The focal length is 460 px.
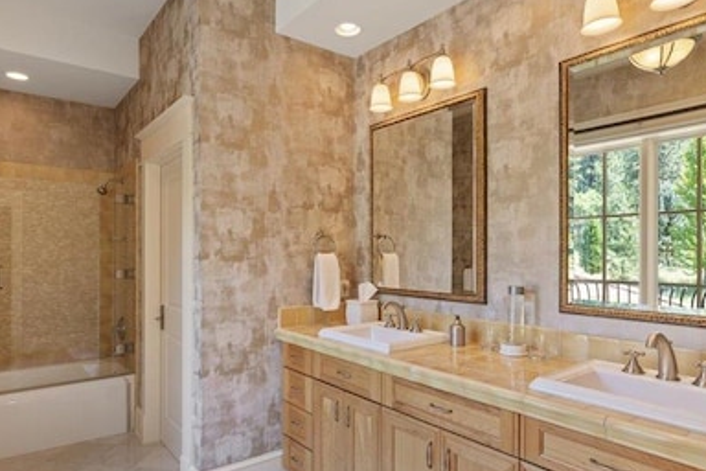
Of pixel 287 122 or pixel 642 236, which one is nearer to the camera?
pixel 642 236

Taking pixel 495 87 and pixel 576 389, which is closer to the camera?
pixel 576 389

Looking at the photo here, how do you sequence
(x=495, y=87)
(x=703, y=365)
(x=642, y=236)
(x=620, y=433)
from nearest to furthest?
1. (x=620, y=433)
2. (x=703, y=365)
3. (x=642, y=236)
4. (x=495, y=87)

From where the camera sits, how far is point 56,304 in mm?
3844

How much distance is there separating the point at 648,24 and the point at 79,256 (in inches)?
165

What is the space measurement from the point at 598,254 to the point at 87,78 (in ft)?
11.5

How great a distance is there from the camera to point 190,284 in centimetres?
251

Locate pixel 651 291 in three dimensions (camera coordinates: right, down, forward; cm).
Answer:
(111, 21, 172)

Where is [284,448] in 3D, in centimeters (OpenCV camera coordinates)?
(-40, 123, 263)

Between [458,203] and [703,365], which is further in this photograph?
[458,203]

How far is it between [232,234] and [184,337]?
639mm

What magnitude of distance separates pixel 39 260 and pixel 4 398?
1201 mm

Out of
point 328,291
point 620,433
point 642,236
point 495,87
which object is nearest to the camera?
point 620,433

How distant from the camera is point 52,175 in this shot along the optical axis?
386 centimetres

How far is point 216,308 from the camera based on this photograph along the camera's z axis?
2.47 metres

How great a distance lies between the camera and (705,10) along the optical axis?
162 centimetres

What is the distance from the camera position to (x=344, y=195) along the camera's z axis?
119 inches

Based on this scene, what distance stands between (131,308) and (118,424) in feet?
2.95

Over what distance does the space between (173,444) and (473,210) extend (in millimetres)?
2484

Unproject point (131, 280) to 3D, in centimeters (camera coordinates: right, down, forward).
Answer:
(-184, 38, 381)

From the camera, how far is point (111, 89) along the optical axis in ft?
12.0

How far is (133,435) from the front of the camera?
11.1ft

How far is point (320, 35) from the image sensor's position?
279 cm
